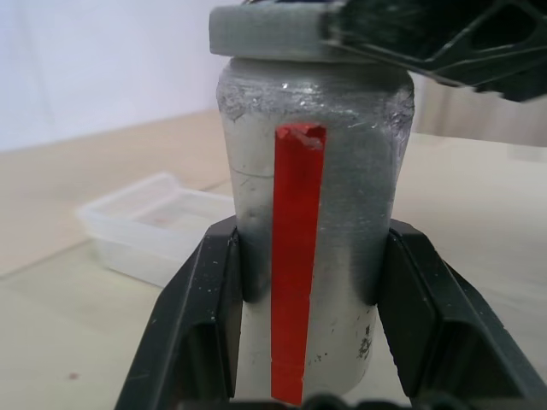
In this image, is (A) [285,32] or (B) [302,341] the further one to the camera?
(B) [302,341]

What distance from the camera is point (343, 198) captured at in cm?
6.7

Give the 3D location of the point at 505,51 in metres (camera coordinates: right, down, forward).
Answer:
(0.041, -0.028, 0.059)

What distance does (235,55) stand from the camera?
6.4 centimetres

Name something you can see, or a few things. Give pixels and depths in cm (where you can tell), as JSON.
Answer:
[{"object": "jar", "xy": [312, 231], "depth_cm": 6.7}, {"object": "box", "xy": [155, 226]}]

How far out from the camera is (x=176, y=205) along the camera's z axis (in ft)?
1.001

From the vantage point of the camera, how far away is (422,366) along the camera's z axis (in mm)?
65

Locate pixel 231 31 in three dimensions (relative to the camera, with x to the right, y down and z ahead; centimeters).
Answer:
(-0.8, -3.3, 6.2)

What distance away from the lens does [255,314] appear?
0.297ft

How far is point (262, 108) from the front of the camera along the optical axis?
0.064 meters

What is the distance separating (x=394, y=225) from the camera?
0.085 m

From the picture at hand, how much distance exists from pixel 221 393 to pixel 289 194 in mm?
43

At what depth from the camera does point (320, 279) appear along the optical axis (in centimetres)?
7.5

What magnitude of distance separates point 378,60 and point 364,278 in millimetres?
48

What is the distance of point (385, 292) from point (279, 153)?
47 mm

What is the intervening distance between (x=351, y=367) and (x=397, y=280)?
33mm
